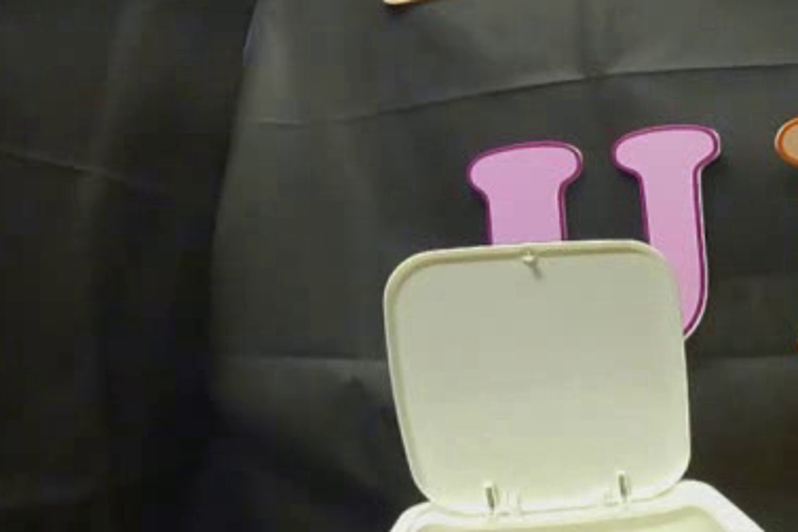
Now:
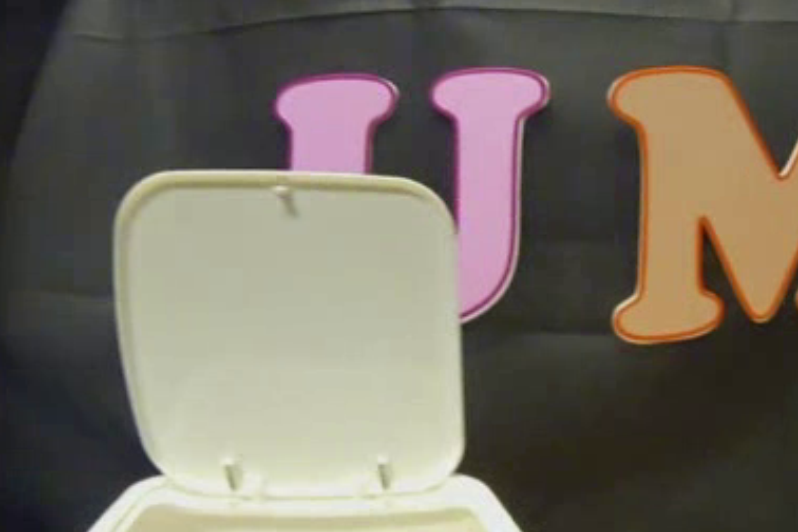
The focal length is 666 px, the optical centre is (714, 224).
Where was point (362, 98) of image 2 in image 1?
[549, 163]
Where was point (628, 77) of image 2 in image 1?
[789, 123]
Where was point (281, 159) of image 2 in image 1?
[484, 225]
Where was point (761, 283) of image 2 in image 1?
out of view
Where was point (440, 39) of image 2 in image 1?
[613, 103]
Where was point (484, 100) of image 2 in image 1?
[662, 156]
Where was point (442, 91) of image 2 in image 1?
[623, 151]
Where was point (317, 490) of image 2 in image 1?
[566, 502]
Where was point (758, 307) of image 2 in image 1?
out of view
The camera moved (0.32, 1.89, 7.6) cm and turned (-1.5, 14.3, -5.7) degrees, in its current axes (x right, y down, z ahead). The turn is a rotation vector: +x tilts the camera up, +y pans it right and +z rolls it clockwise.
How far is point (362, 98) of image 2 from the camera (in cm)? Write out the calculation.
Same point in image 1: (549, 163)
Lens distortion: too large to triangulate
Depth: about 61.7 cm
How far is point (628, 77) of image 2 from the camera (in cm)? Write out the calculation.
Same point in image 1: (789, 123)
Lens distortion: too large to triangulate
Depth: about 65.8 cm
